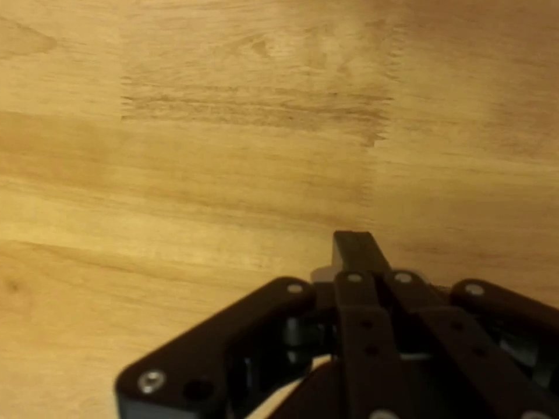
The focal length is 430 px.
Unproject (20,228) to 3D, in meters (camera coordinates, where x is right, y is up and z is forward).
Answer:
(-0.152, -0.011, 0.249)

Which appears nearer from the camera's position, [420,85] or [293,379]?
[293,379]

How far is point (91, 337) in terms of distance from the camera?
0.883 ft

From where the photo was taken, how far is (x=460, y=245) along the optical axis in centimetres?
22.3

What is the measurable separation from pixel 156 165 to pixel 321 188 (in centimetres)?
8.8

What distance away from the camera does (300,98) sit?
208 millimetres

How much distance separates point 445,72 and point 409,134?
0.104 ft

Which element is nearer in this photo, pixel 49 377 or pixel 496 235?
pixel 496 235

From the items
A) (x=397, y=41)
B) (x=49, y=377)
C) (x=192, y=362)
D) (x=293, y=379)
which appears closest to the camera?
(x=192, y=362)

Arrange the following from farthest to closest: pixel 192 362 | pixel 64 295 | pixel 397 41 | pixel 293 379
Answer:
1. pixel 64 295
2. pixel 397 41
3. pixel 293 379
4. pixel 192 362

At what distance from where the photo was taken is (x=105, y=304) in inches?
10.22

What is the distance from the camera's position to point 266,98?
210mm

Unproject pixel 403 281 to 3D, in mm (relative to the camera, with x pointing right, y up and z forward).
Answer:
(36, -21, 126)

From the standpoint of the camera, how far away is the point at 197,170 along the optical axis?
0.23 metres

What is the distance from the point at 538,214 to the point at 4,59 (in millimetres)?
281

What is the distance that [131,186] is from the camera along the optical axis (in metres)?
0.23

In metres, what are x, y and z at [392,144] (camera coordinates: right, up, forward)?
(0.055, 0.032, 0.211)

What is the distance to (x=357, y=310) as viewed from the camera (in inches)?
4.06

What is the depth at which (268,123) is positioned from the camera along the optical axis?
0.21m

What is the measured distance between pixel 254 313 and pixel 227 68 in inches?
5.46

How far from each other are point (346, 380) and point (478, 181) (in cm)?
16.5

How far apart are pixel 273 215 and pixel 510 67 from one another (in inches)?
5.16

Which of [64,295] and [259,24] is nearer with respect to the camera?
[259,24]
